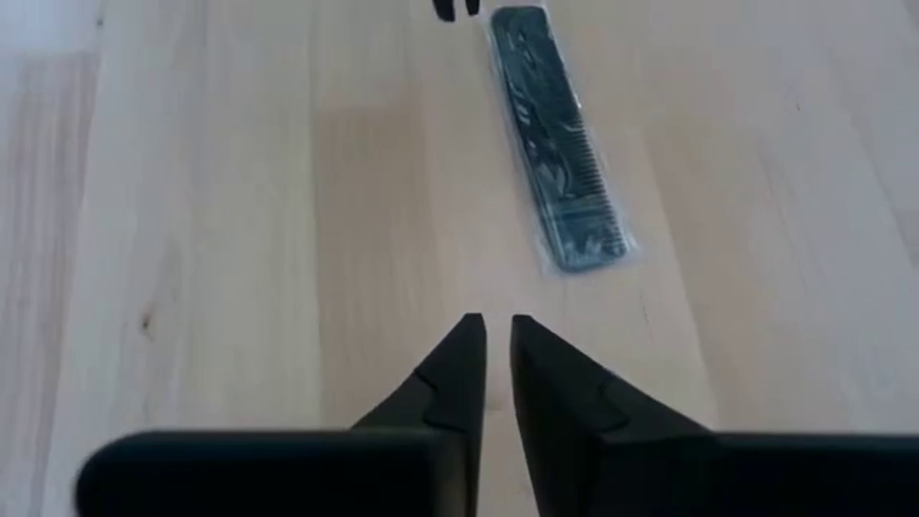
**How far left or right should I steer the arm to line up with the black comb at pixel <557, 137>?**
right by 3.2cm

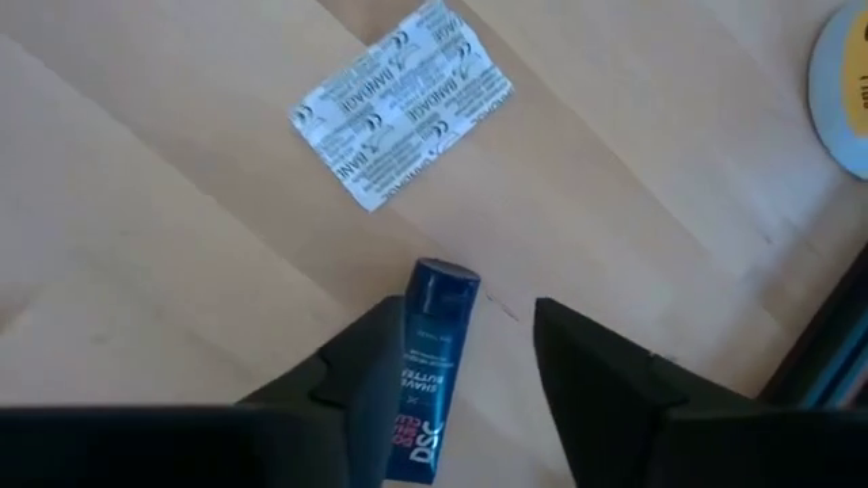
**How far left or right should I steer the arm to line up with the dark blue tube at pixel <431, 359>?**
left by 1.0cm

